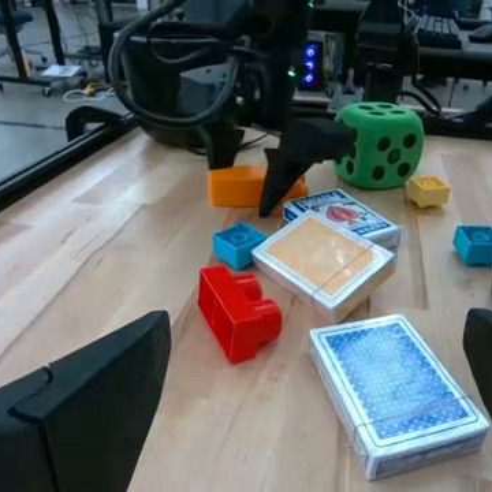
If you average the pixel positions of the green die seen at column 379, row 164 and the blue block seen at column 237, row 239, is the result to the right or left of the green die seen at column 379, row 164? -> Left.
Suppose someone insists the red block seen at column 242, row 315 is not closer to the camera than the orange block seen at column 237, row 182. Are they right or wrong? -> Wrong.
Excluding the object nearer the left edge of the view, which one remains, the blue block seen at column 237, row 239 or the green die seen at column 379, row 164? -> The green die.
